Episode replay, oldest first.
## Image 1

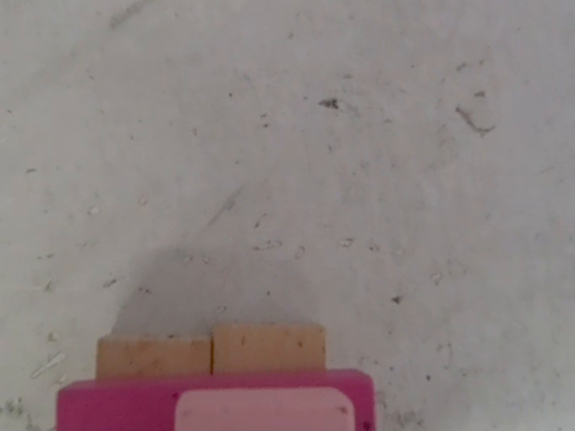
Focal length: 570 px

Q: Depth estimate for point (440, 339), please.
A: 5.6 inches
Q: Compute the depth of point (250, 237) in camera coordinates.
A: 5.5 inches
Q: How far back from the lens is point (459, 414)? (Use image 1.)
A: 5.6 inches
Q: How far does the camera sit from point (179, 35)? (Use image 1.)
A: 5.7 inches
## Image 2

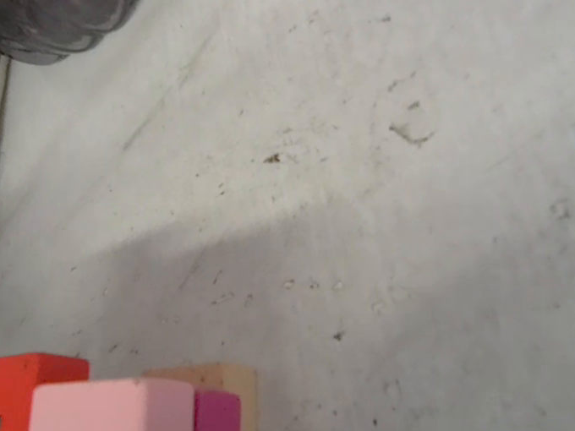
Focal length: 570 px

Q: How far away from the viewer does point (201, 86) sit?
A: 6.9 inches
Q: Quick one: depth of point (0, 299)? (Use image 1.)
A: 5.2 inches
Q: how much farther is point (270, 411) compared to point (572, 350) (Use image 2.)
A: 1.0 inches
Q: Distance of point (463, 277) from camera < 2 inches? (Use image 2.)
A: no
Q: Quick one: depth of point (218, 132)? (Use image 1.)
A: 5.6 inches
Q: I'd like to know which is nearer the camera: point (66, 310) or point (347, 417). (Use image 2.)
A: point (347, 417)
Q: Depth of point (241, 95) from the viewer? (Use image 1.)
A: 5.7 inches
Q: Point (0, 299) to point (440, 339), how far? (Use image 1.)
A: 4.2 inches
